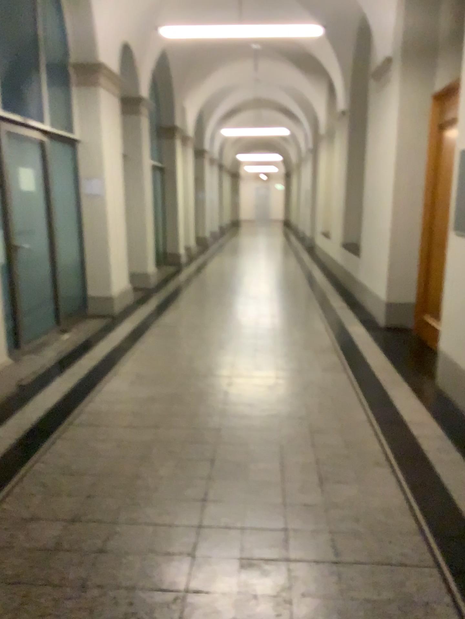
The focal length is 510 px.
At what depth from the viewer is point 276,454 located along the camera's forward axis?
2988 millimetres

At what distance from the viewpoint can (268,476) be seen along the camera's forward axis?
2.75m

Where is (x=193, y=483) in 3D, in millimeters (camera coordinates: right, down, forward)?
(-199, 953, 2689)

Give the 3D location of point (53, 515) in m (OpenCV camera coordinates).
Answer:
(-0.85, 1.01, 2.43)

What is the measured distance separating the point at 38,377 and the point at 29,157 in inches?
86.0

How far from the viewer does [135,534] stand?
2293mm

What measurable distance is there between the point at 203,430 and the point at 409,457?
4.14ft

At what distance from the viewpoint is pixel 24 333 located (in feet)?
15.7

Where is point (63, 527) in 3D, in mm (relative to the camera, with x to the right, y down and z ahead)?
(-772, 1029, 2342)

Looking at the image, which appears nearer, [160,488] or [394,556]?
[394,556]

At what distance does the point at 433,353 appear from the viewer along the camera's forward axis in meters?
4.61

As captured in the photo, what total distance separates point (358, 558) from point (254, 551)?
0.44 m

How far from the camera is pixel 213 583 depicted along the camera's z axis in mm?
2004

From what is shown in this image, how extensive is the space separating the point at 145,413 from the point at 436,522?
6.45 feet

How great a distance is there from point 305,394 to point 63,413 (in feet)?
5.80

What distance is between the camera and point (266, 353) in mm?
4812

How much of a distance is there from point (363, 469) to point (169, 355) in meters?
2.35

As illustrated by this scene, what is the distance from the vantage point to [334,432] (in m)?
3.26

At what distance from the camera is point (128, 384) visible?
160 inches
